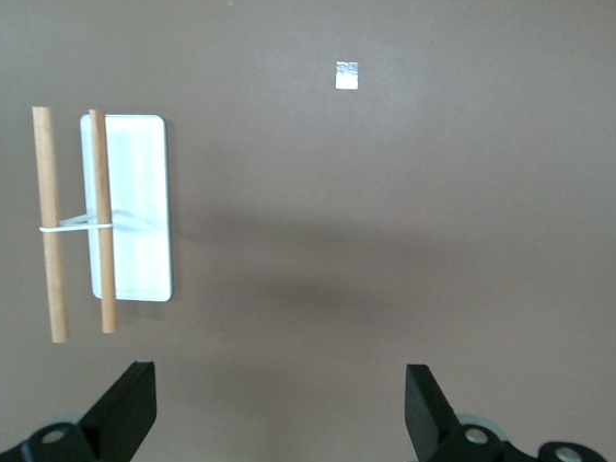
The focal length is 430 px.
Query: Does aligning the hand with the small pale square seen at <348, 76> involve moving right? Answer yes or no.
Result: Yes.
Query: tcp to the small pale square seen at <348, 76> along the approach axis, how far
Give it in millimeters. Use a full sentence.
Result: Along where the gripper points, the separation between its tips and the small pale square seen at <348, 76> is 352 mm.
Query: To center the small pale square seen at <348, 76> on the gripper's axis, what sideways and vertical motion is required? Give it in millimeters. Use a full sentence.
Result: The alignment correction needed for the small pale square seen at <348, 76> in the gripper frame is 56 mm right and 191 mm up.
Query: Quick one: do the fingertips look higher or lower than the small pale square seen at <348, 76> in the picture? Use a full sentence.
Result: In the picture, the fingertips appear lower than the small pale square seen at <348, 76>.
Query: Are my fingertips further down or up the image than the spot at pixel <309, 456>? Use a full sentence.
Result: In the image, the fingertips appear further up.
